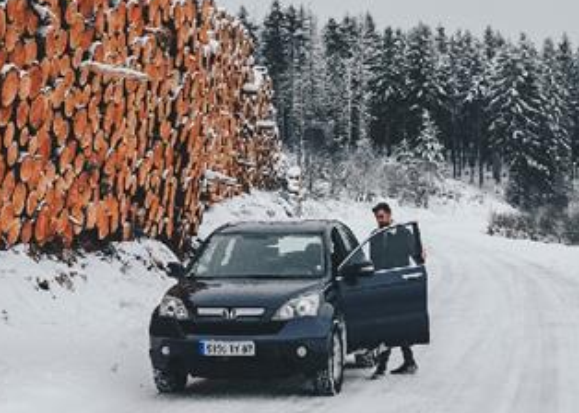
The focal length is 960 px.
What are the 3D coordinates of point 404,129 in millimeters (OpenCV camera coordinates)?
(9247, -6160, 76872)

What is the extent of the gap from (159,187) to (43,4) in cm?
464

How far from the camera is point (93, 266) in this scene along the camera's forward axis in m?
12.3

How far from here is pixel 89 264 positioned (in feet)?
40.1

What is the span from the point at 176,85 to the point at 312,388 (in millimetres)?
7268

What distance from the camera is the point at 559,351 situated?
37.1ft

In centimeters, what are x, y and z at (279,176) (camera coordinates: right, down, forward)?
(-29, -88, 2747)

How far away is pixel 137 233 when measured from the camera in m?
14.3

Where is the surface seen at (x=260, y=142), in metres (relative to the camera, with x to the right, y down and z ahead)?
(-0.76, -1.69, 25.40)

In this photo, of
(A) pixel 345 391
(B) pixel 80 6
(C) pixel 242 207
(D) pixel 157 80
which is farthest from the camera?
(C) pixel 242 207

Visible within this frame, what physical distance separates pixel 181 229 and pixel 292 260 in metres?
6.62

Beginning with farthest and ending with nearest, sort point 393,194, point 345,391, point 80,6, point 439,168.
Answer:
point 439,168 > point 393,194 > point 80,6 > point 345,391

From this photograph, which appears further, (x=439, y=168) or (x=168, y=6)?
(x=439, y=168)

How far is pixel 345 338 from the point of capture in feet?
30.8

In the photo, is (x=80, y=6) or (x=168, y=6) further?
(x=168, y=6)

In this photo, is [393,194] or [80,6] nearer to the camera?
[80,6]

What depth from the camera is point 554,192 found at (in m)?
72.5

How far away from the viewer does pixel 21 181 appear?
10.6m

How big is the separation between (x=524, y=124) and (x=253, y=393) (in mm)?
68655

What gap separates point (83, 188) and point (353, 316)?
441 centimetres

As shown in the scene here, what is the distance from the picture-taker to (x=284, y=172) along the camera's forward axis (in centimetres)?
2806

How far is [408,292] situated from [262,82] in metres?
17.3

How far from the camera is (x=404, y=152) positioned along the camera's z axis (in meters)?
73.1
